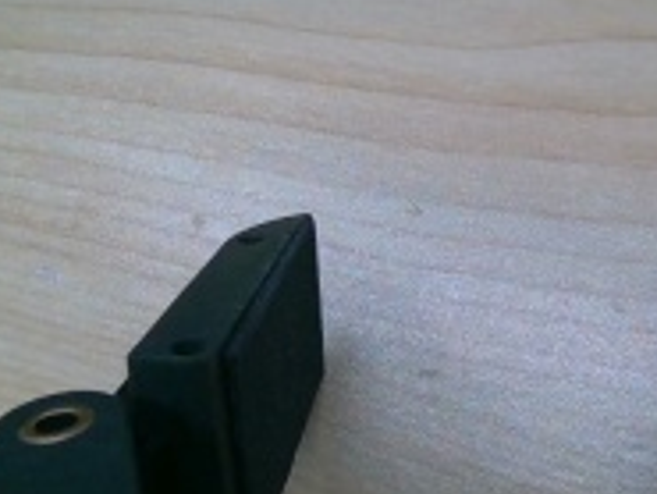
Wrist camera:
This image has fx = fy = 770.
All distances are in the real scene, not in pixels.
measured distance point column 577, row 76 to point column 232, row 296 ... 7.8cm
distance point column 182, row 140 to point column 410, row 339 ... 5.1cm
3D dist point column 431, row 197 to point column 410, row 342 ... 2.4cm
viewer distance to point column 410, row 342 ... 10.7cm
distance camera to point column 410, row 339 ... 10.8cm
depth of point column 83, row 332 ... 11.6cm
